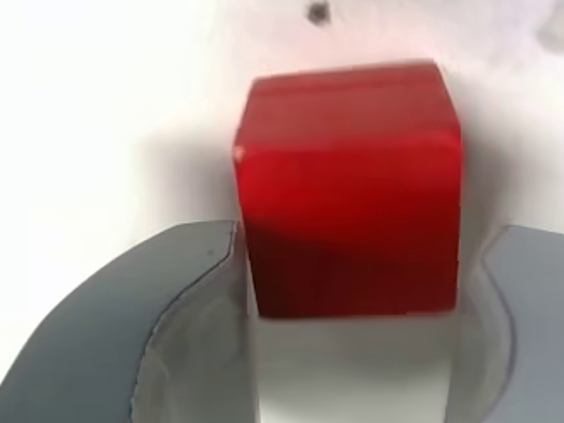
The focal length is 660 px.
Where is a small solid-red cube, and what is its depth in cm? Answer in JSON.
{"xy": [354, 203], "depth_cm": 11.8}
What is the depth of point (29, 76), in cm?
15.7
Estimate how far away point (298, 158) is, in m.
0.115
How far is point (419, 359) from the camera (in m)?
0.192
